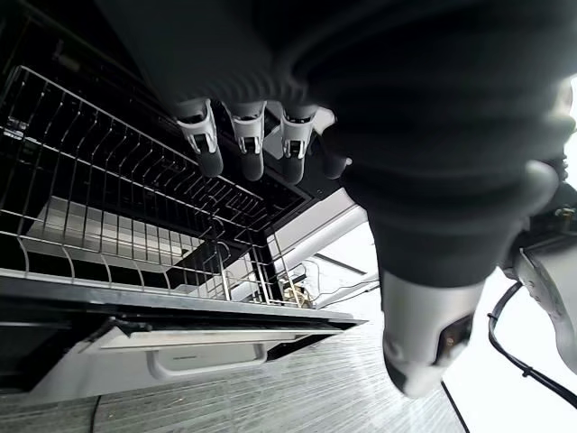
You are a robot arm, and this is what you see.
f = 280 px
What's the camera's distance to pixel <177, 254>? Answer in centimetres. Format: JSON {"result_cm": 66.6}
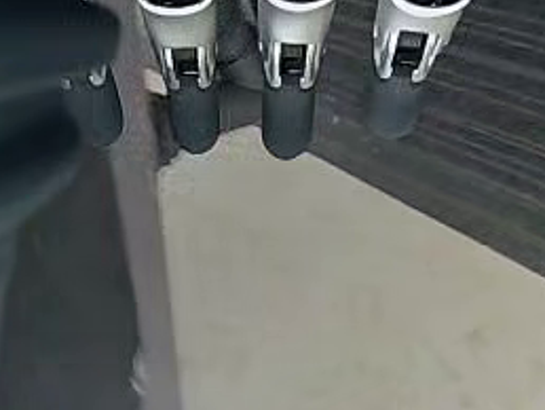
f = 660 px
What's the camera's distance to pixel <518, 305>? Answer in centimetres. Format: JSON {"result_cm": 81.4}
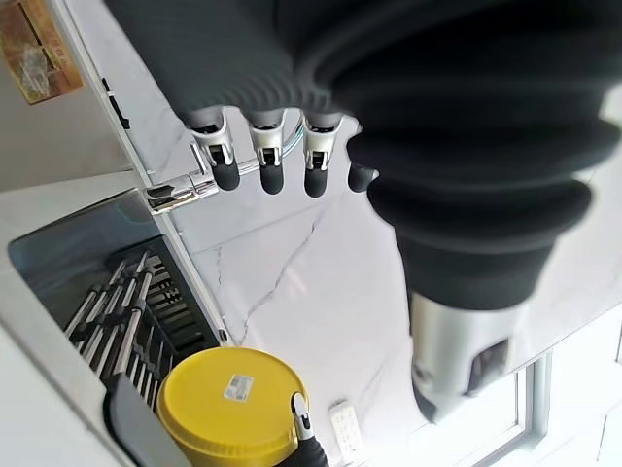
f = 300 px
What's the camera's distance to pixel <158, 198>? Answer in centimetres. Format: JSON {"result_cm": 46.7}
